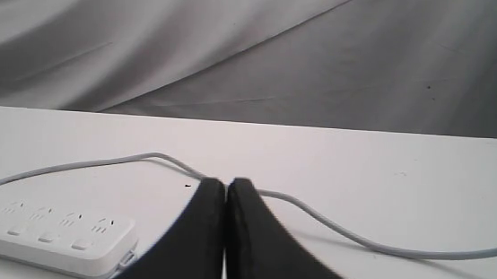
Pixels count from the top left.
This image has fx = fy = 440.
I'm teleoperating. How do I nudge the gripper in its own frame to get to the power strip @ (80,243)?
left: 5.3 inches / down: 7.9 inches / forward: 10.3 inches

